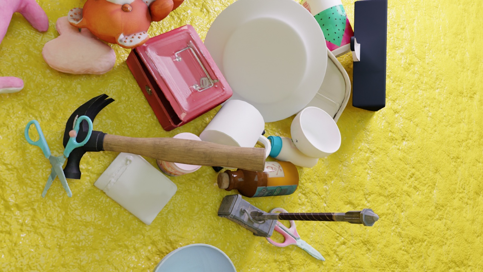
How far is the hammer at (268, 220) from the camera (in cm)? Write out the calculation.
Opposite edges: (219, 208), (372, 225)
True size across the view ≈ 23.5 cm
Apparent size = √((372 - 219)² + (225 - 208)²) = 154 px
Focal length ≈ 350 px
Distance from the camera = focal length × true size / apparent size = 350 × 23.5 / 154 = 53.4 cm
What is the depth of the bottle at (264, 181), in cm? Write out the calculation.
Opposite edges: (217, 183), (298, 176)
True size across the view ≈ 15.6 cm
Apparent size = √((298 - 217)² + (183 - 176)²) = 81 px
Distance from the camera = focal length × true size / apparent size = 350 × 15.6 / 81 = 67.4 cm
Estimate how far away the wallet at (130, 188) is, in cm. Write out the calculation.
Opposite edges: (109, 164), (163, 207)
True size across the view ≈ 11.4 cm
Apparent size = √((163 - 109)² + (207 - 164)²) = 69 px
Distance from the camera = focal length × true size / apparent size = 350 × 11.4 / 69 = 57.8 cm
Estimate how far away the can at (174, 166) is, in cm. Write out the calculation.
Opposite edges: (157, 165), (201, 166)
True size across the view ≈ 7.4 cm
Apparent size = √((201 - 157)² + (166 - 165)²) = 44 px
Distance from the camera = focal length × true size / apparent size = 350 × 7.4 / 44 = 58.9 cm
